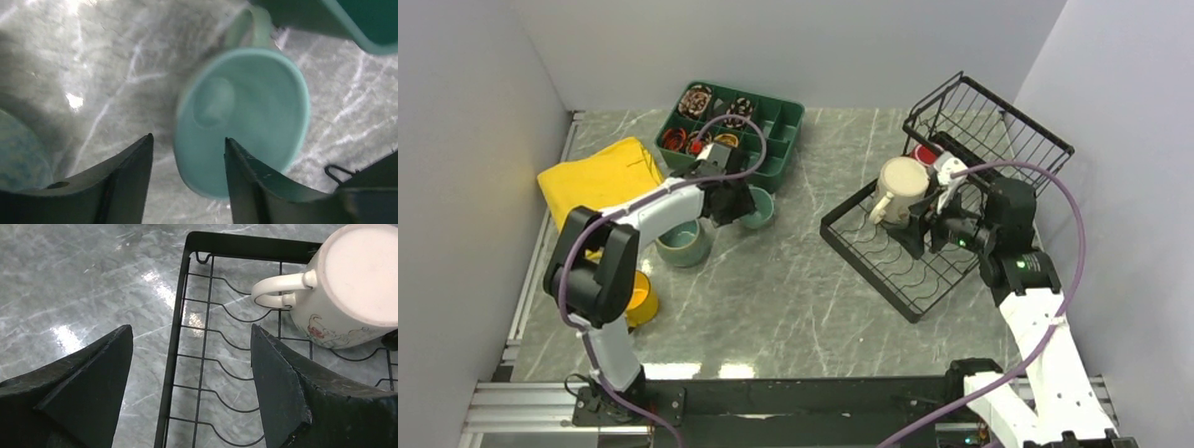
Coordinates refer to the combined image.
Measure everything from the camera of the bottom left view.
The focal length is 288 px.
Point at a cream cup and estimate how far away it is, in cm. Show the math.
Pixel: (370, 287)
Edges: (321, 245), (381, 336)
Apparent size = √((381 - 321)² + (336 - 245)²) = 109 px
Physical size ≈ 9.7 cm
Distance from the camera = focal length × physical size / apparent size = 288 × 9.7 / 109 = 25.6 cm
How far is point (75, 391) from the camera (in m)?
0.083
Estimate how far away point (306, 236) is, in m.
0.416
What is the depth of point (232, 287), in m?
0.379
